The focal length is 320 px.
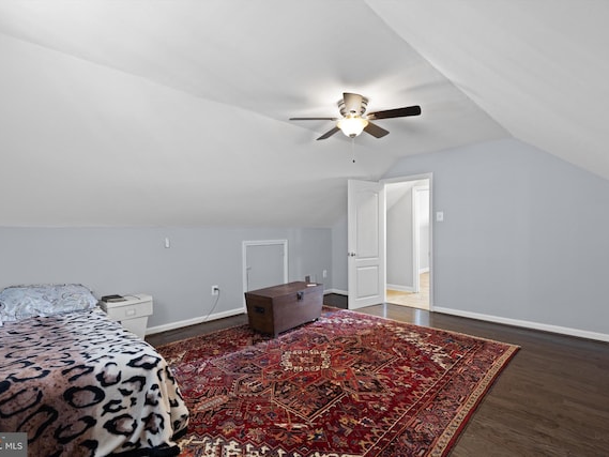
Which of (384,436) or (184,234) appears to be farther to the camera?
(184,234)

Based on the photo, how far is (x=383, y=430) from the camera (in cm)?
201

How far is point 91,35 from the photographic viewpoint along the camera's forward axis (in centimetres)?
187

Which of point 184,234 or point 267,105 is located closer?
point 267,105

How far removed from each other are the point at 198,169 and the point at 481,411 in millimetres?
3274

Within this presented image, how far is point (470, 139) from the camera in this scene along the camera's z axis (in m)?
4.24

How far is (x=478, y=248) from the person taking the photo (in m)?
4.43

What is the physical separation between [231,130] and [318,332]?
8.15 ft

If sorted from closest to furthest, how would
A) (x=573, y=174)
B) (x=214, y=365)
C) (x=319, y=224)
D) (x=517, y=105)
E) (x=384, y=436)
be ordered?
(x=384, y=436), (x=517, y=105), (x=214, y=365), (x=573, y=174), (x=319, y=224)

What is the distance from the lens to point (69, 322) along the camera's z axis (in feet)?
8.43

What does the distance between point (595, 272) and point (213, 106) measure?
4.41 metres

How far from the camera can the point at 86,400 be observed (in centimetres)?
167

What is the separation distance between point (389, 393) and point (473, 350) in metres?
1.35

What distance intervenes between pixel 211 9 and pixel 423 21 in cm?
108

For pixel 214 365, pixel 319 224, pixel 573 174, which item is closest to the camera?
pixel 214 365

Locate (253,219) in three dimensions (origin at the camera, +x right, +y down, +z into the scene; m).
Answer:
(-0.78, -0.13, 4.83)

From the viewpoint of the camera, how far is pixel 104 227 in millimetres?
3597

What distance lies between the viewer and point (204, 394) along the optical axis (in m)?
2.41

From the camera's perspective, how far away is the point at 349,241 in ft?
16.2

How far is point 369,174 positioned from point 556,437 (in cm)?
387

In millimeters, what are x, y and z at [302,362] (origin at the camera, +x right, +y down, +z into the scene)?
(-25, 1246, 2991)

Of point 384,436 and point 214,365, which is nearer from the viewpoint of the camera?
point 384,436

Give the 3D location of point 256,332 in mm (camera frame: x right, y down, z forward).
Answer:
(-587, 1252, 3858)
